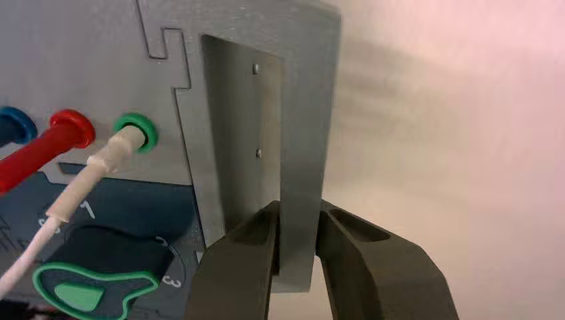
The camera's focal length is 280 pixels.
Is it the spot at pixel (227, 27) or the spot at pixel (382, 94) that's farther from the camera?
spot at pixel (382, 94)

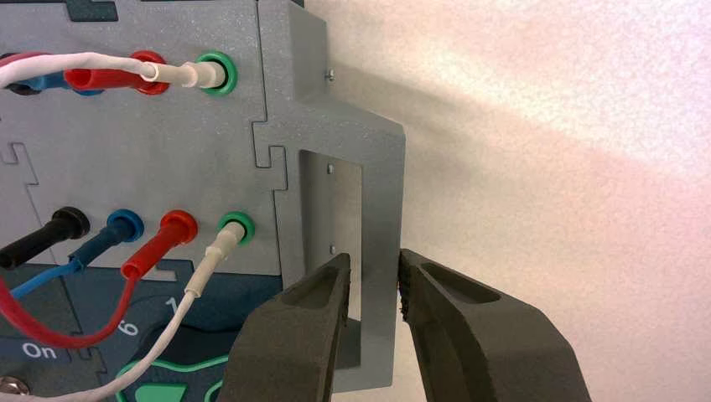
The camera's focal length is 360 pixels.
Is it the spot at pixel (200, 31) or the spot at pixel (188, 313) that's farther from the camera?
spot at pixel (188, 313)

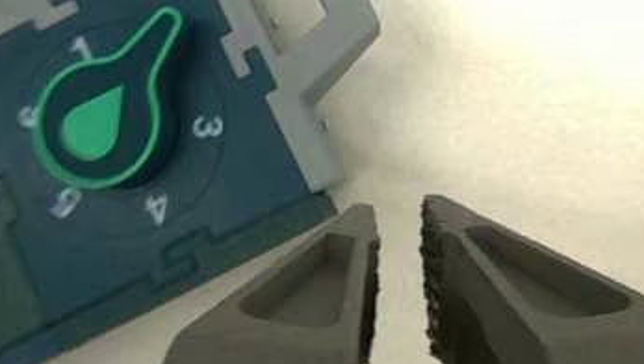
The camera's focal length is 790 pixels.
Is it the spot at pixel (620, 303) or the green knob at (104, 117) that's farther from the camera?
green knob at (104, 117)

